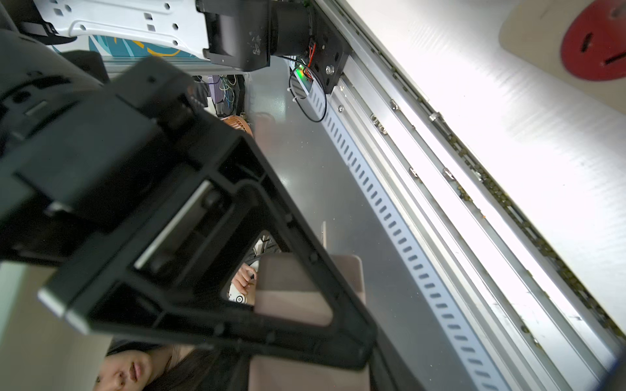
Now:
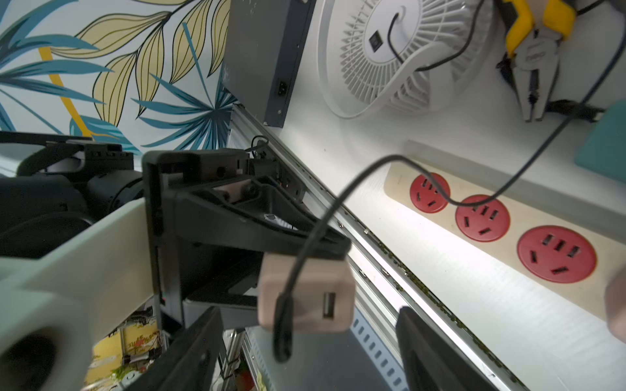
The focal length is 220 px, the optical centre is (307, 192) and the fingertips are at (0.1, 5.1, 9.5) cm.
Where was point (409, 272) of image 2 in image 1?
[485, 179]
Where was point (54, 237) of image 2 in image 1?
out of view
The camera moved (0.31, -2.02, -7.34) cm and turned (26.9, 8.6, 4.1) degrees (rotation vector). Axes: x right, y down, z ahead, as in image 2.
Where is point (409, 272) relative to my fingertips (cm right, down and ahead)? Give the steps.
Same point in image 1: (485, 179)
Lens distortion: small
Without the rotation = (485, 179) rotated by (-26.9, -8.6, -4.1) degrees = (448, 272)
Shift in x = 448 - 409 = 39 px
Pixels from centre = 448 - 307 = 141 px
Depth = (focal length * move right - pixels from centre * move ahead) / shift = (220 * 0.31 - 141 * (-7.34)) / 39 = (68.2 - (-1034.94)) / 39 = 1103.14 / 39 = 28.3 cm
Right of the camera ~ 13.0 cm
Down from the camera ~ 9.6 cm
Offset = (right, down, depth) - fingertips = (13.0, 9.6, 28.3) - (0.1, 5.1, 9.5) = (12.9, 4.5, 18.8) cm
Would the fingertips close on that exact spot? no
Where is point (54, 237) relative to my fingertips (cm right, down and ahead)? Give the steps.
Same point in image 1: out of view, so can't triangulate
Depth by eye ~ 12.2 cm
Right of the camera ~ -14.1 cm
Down from the camera ~ 2.3 cm
Offset = (right, down, depth) - fingertips = (-14.1, 2.3, 12.2) - (0.1, 5.1, 9.5) = (-14.2, -2.8, 2.7) cm
Would the fingertips close on that exact spot? no
